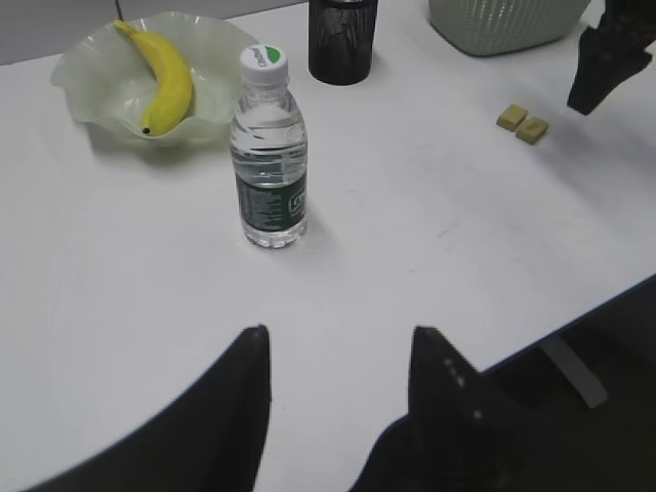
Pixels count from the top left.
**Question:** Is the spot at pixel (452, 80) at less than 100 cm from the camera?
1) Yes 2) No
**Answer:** 1

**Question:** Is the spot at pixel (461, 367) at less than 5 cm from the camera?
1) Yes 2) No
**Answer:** 2

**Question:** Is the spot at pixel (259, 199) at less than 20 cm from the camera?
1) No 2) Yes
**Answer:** 1

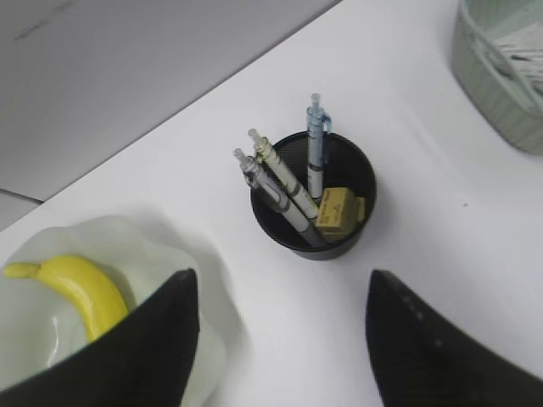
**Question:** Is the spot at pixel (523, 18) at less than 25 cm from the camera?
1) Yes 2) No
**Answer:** 2

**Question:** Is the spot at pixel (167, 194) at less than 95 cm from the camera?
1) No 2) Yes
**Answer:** 2

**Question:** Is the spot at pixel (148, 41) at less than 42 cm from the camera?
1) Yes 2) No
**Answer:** 1

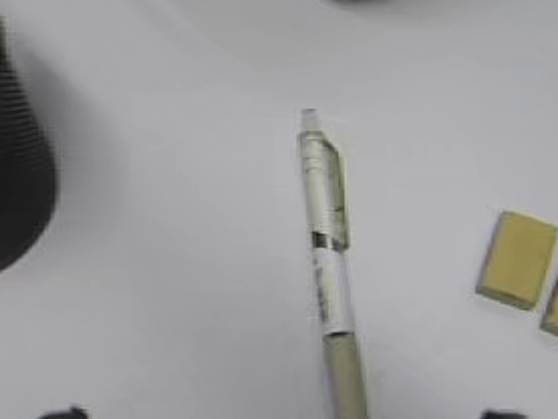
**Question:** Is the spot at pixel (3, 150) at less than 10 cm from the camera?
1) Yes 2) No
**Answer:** 2

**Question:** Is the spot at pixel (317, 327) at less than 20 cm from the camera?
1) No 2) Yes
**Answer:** 1

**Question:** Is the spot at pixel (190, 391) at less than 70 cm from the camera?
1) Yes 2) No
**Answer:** 1

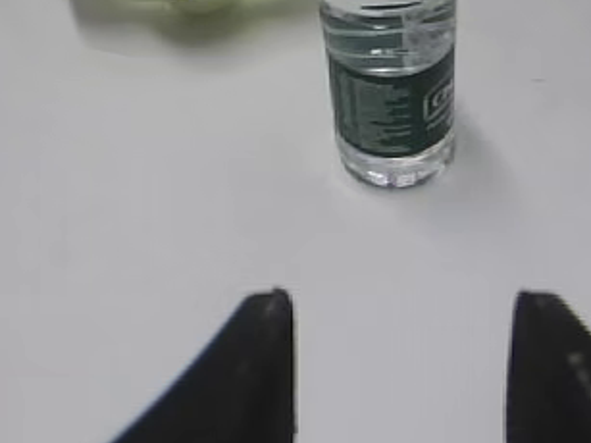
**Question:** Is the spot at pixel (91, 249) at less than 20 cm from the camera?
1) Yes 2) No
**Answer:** 2

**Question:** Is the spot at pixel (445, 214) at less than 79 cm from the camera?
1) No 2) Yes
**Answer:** 2

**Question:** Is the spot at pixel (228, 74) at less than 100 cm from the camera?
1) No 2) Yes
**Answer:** 2

